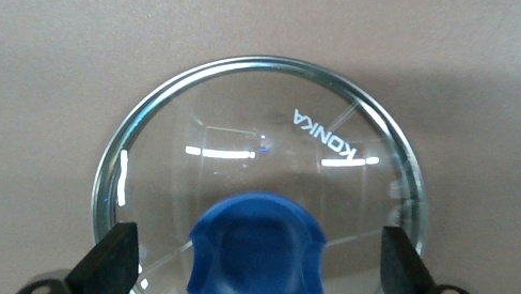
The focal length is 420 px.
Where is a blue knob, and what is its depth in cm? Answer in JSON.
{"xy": [256, 260], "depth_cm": 16.8}
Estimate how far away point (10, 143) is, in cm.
21.3
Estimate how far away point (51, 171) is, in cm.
21.5
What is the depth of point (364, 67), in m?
0.214
